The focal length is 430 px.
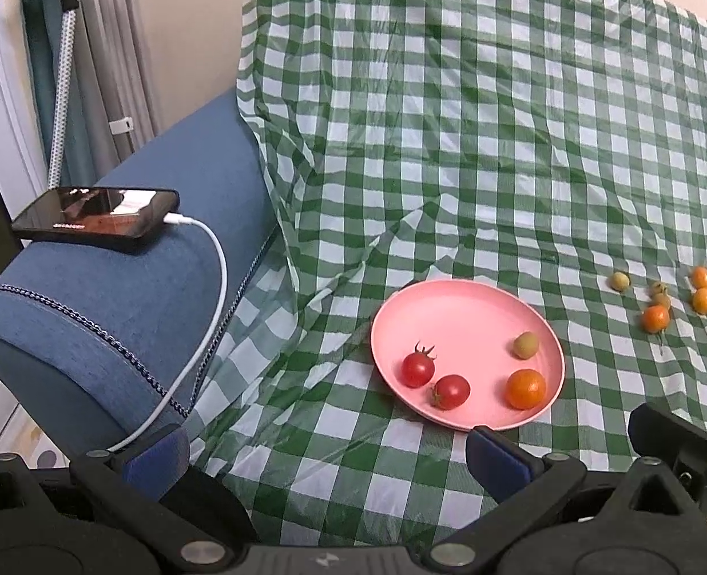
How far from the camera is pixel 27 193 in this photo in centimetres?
83.7

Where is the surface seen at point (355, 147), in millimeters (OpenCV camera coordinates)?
(5, -224, 655)

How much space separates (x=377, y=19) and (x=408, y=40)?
0.07 metres

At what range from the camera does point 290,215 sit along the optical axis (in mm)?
545

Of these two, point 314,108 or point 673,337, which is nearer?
point 673,337

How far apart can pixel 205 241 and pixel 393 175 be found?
0.38 metres

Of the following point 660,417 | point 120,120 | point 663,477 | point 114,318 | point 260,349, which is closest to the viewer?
point 663,477

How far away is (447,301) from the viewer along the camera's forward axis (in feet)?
1.57

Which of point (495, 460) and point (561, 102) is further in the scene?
point (561, 102)

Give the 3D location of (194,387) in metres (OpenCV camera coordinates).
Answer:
(-0.132, 0.081, 0.328)

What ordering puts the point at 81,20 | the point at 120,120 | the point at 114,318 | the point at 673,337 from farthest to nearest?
the point at 120,120, the point at 81,20, the point at 673,337, the point at 114,318

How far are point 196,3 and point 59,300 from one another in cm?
90.6

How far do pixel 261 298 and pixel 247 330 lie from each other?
0.06 m

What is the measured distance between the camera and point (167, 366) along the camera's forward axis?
0.955 ft

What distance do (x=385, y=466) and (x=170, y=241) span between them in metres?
0.26

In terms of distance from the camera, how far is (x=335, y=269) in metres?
0.53

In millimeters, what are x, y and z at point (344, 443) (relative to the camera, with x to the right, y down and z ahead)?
(-7, 133, 346)

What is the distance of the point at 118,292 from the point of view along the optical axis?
10.91 inches

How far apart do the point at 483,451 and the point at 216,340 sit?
318 mm

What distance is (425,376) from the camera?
38.2cm

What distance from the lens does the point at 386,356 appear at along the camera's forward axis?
16.19 inches

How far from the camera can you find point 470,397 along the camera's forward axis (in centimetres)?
38.3

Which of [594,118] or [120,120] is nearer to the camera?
[594,118]
